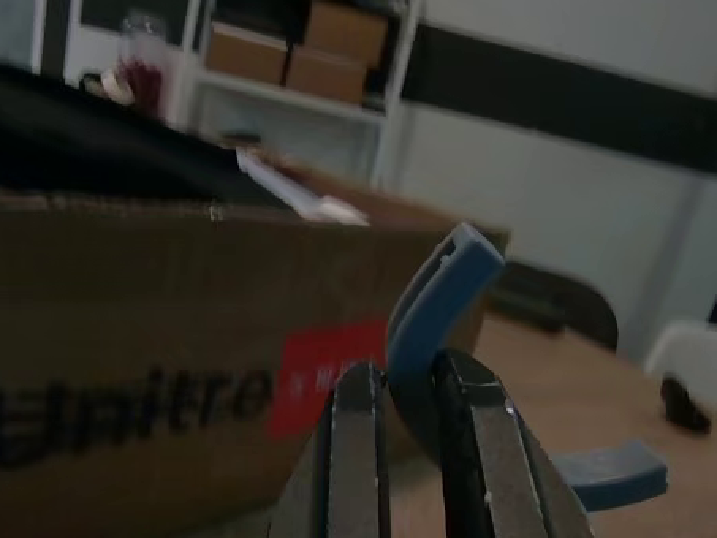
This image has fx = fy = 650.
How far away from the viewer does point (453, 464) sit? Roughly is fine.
8 cm.

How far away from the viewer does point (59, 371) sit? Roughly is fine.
20 cm.

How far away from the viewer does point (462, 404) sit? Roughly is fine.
9 cm.

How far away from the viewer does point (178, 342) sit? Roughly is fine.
23 cm.

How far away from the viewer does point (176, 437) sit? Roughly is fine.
25 cm.

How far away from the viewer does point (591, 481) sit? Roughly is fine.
12 cm.

